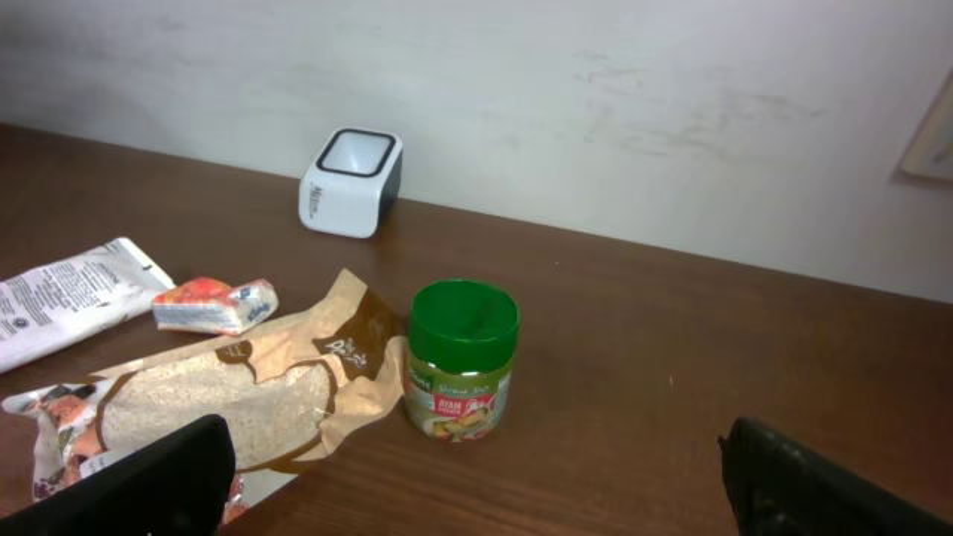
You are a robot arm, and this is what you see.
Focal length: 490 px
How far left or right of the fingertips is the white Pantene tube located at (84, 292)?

Close to 28.4 cm left.

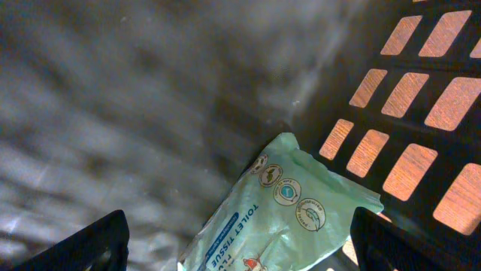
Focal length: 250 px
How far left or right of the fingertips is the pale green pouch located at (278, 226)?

Close to 1.9 cm right.

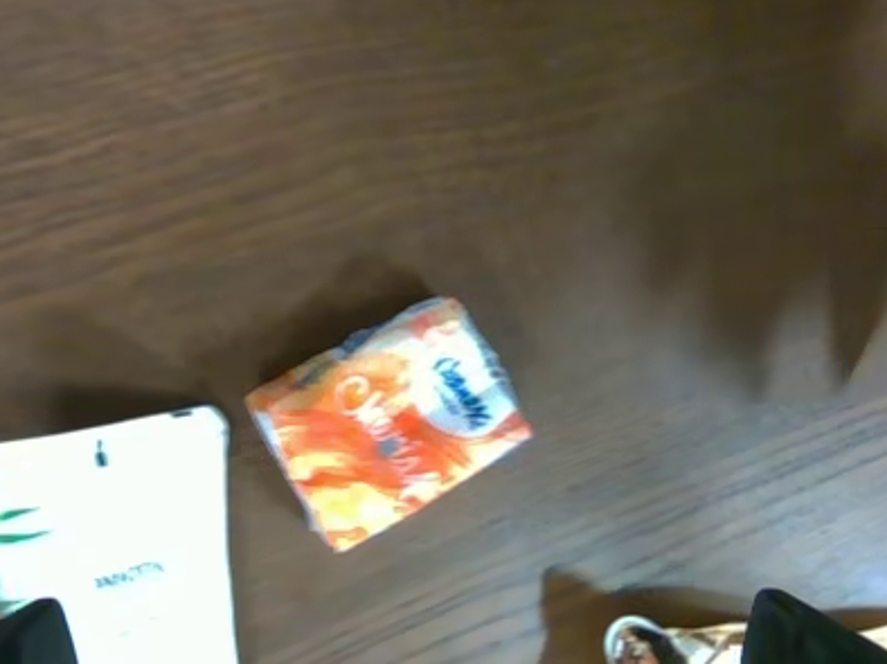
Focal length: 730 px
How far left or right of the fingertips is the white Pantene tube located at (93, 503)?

Close to 8.5 cm left.

